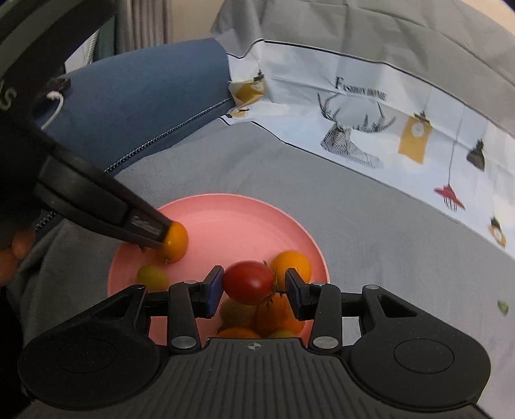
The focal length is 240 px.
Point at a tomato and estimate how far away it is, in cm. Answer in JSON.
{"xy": [249, 281], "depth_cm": 12.9}
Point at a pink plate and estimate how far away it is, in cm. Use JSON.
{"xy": [229, 228], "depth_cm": 25.6}
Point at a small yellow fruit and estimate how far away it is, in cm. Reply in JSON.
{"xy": [149, 275], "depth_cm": 19.5}
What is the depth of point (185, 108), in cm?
37.4
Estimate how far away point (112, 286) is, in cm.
17.9
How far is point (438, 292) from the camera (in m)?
0.219
